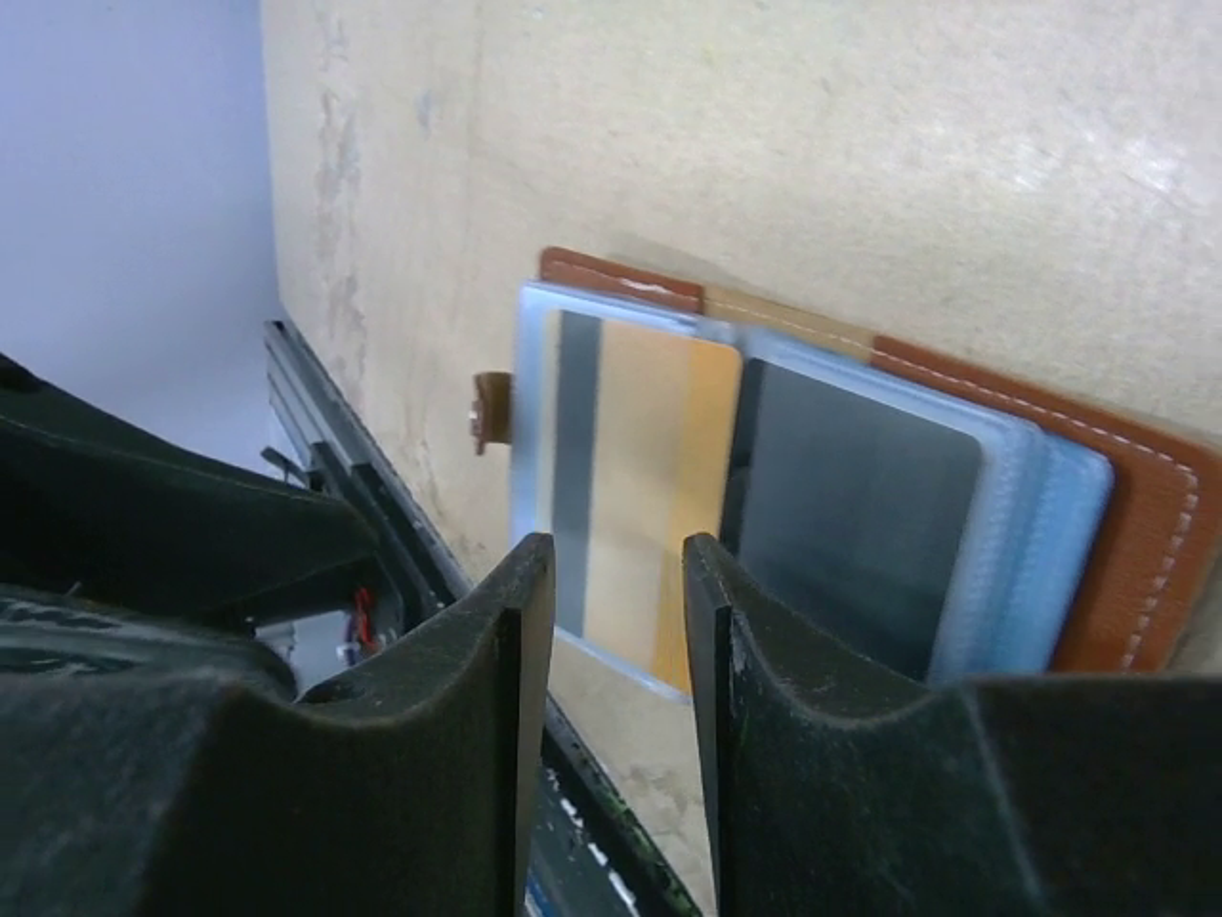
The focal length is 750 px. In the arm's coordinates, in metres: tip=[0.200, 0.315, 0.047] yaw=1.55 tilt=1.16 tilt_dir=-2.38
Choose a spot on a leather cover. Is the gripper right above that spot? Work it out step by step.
Leather cover: at (1159, 533)
Where the gripper would land: (705, 532)
Gap right in the image ≈ 0.083 m
Gap up in the image ≈ 0.018 m
Image right, in the arm's axes = (cos(yaw), sin(yaw)) = (cos(1.55), sin(1.55)) = (0.021, 1.000)
Image up, in the arm's axes = (-sin(yaw), cos(yaw)) = (-1.000, 0.021)
Move = gap right * image right + gap up * image up = 0.083 * (0.021, 1.000) + 0.018 * (-1.000, 0.021) = (-0.016, 0.083) m
Goal = tip + move = (0.200, 0.315) + (-0.016, 0.083) = (0.184, 0.398) m
Distance to move = sqrt((-0.016)^2 + 0.083^2) = 0.085 m
Lined up (within 0.02 m)? 0.085 >= 0.02, so no
